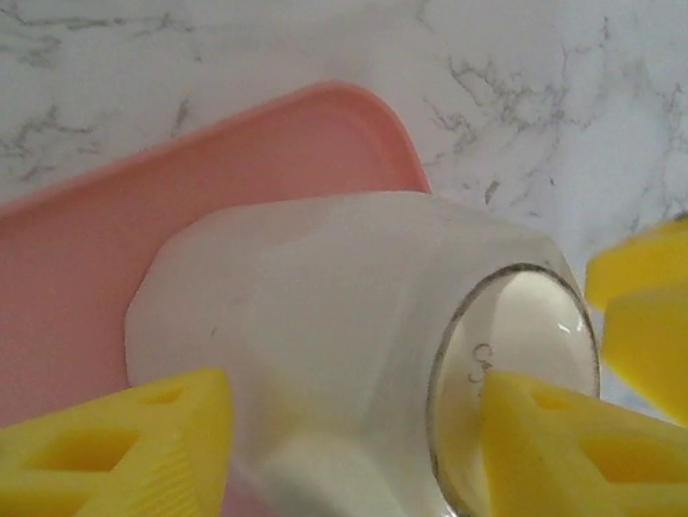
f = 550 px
[request] Distance from camera: which is greater, the spot at pixel (491, 127) or the spot at pixel (243, 193)?
(A) the spot at pixel (491, 127)
(B) the spot at pixel (243, 193)
[reply] A
[request] What's the range from the camera to the spot at pixel (655, 155)?
(A) 19.1 cm
(B) 116.5 cm
(C) 34.8 cm
(D) 63.7 cm
[reply] C
[request] Camera distance of the spot at pixel (182, 67)?
(A) 17.7 cm
(B) 32.4 cm
[reply] A
[request] Is the spot at pixel (60, 340) nearer the camera than the spot at pixel (363, 496), or is it the reverse?
(A) the spot at pixel (60, 340)
(B) the spot at pixel (363, 496)
[reply] B
[request] Can you measure the spot at pixel (243, 193) to the spot at pixel (169, 123)?
(A) 4.9 cm
(B) 2.2 cm
(C) 3.3 cm
(D) 1.5 cm
[reply] C
[request] Distance between the spot at pixel (363, 496) and the spot at pixel (491, 127) please
(A) 35.0 cm
(B) 21.4 cm
[reply] B
[request] what is distance of the spot at pixel (169, 123) to the camera
(A) 17.5 cm
(B) 37.5 cm
(C) 8.2 cm
[reply] A
